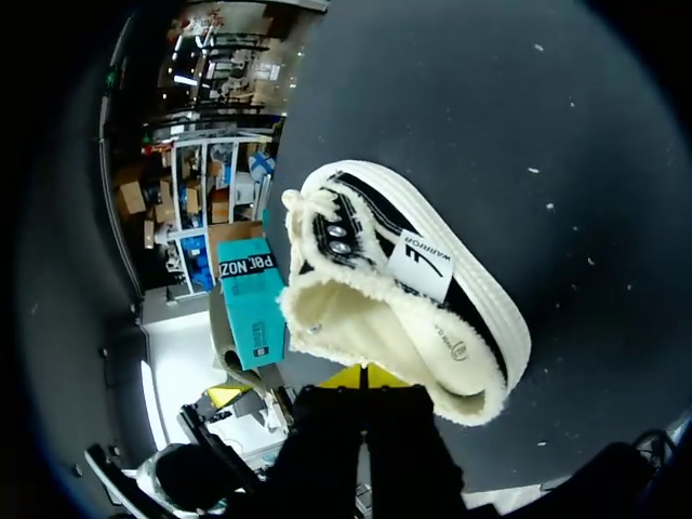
- What depth would a depth sensor at the camera report for pixel (430,321)?
A: 34.3cm
B: 22.8cm
C: 15.1cm
D: 10.1cm
- D
- What depth would a depth sensor at the camera report for pixel (228,182)?
A: 219.5cm
B: 150.4cm
- A
- What depth would a depth sensor at the camera report for pixel (482,194)?
A: 18.3cm
B: 12.6cm
- B
